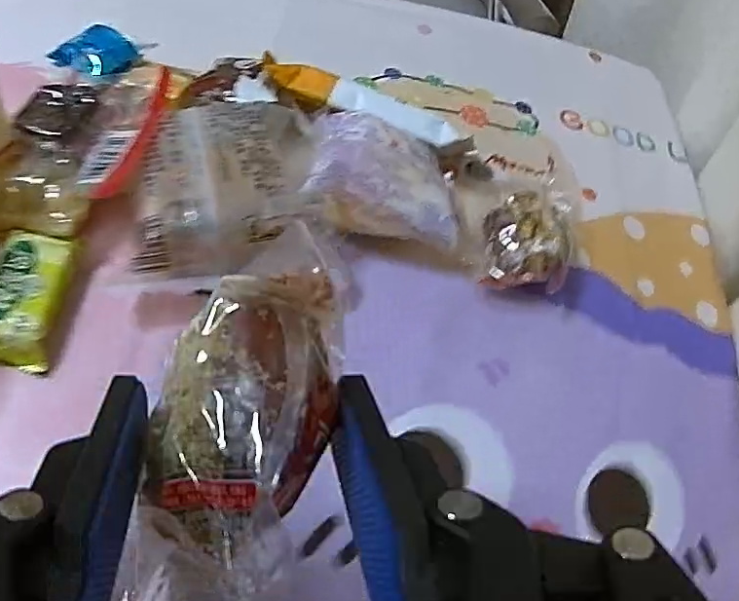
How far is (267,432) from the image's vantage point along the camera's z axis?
10.5 centimetres

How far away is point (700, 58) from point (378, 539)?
48.8 cm

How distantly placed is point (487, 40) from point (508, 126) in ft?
0.331

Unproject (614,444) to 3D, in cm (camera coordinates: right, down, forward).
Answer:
(12.3, 7.2, 27.2)

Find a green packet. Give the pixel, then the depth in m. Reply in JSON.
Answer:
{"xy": [21, 286], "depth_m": 0.240}

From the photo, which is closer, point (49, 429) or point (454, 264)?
point (49, 429)

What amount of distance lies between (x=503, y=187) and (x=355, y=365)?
0.149m

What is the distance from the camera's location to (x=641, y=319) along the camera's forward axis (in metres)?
0.314

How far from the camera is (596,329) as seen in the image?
305 mm

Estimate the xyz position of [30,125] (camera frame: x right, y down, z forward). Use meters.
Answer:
(-0.164, -0.085, 0.249)

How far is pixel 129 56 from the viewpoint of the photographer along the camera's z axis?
1.068 feet

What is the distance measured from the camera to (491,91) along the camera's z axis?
39.6 cm

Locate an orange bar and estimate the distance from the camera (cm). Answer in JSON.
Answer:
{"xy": [304, 78], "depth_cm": 31.6}

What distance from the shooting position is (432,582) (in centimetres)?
7.5

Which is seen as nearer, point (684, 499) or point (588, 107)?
point (684, 499)

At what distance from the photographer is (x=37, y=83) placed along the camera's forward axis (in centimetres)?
33.3

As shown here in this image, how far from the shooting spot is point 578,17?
58.2 centimetres

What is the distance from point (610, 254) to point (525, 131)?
10.3cm

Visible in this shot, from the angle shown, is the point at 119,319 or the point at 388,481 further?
the point at 119,319

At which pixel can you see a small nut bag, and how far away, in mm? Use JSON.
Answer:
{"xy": [528, 237], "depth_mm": 293}
